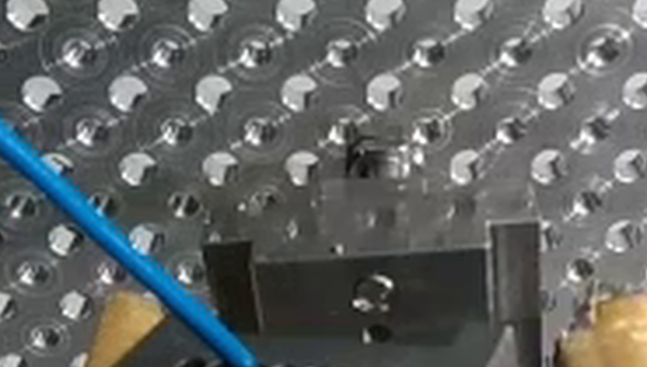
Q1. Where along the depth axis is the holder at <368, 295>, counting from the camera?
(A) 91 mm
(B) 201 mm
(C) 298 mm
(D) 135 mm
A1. (D)

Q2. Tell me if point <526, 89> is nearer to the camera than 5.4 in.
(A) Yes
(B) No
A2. (B)

